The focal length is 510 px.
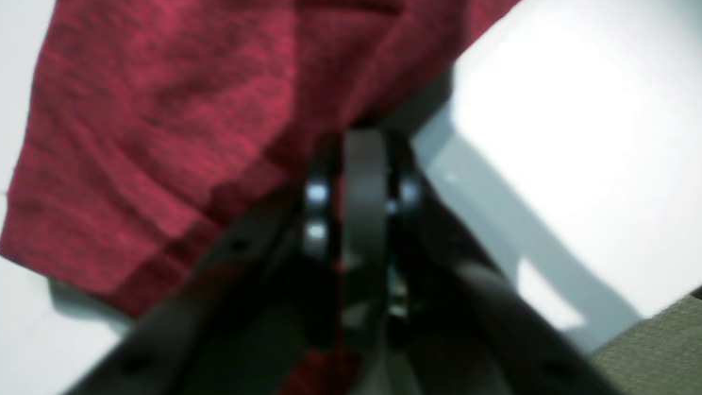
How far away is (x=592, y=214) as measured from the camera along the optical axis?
12.8cm

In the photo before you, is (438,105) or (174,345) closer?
(174,345)

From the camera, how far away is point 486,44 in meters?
0.12

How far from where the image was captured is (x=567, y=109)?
0.12 m

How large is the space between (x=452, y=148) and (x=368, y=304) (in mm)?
52

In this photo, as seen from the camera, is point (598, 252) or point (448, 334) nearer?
point (448, 334)

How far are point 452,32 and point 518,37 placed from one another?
0.02 m

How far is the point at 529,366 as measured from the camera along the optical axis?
2.45 inches

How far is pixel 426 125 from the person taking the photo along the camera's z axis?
132 mm

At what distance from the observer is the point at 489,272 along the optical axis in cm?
8.1

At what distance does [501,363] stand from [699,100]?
0.09 meters

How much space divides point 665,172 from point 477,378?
0.274ft

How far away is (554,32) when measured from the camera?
0.394ft

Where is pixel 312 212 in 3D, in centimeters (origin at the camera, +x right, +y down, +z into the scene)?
(-0.7, 0.3, 9.4)

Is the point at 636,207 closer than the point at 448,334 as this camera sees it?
No

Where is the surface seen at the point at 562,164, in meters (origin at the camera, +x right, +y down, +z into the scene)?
(0.053, -0.008, 0.127)

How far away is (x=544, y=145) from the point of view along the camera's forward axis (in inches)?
4.97

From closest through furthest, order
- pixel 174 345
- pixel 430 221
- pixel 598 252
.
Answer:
pixel 174 345 < pixel 430 221 < pixel 598 252

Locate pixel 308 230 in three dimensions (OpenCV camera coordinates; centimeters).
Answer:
(-0.8, 0.6, 9.4)

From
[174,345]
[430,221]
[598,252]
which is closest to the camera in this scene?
[174,345]

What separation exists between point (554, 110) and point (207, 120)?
94 mm

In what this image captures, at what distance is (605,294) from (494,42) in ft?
0.23

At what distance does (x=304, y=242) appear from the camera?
94mm
